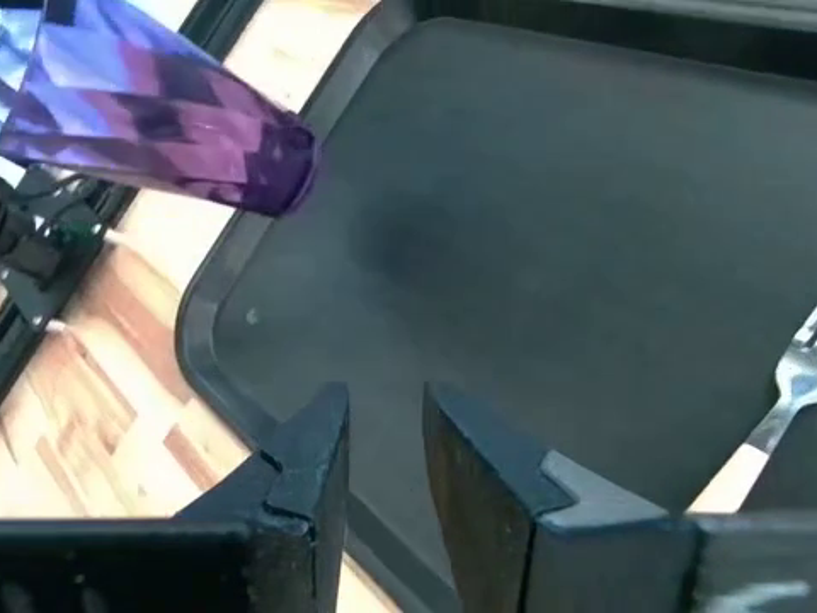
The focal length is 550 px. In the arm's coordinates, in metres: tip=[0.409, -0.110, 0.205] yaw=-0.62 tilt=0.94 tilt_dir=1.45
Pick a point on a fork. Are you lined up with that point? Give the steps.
Fork: pixel (805, 383)
Going straight down, the gripper lands at: (589, 495)
Offset right in the image ≈ 0.095 m
Offset up in the image ≈ 0.041 m
Image right, in the arm's axes = (cos(yaw), sin(yaw)) = (cos(-0.62), sin(-0.62)) = (0.814, -0.581)
Image up, in the arm's axes = (-sin(yaw), cos(yaw)) = (0.581, 0.814)
Move = offset right × image right + offset up × image up = 0.095 × (0.814, -0.581) + 0.041 × (0.581, 0.814) = (0.101, -0.022) m
Goal = tip + move = (0.409, -0.110) + (0.101, -0.022) = (0.510, -0.132) m
Length of the move = √(0.101² + (-0.022)²) = 0.103 m
Lined up (within 0.02 m)? 0.103 ≥ 0.02, so no
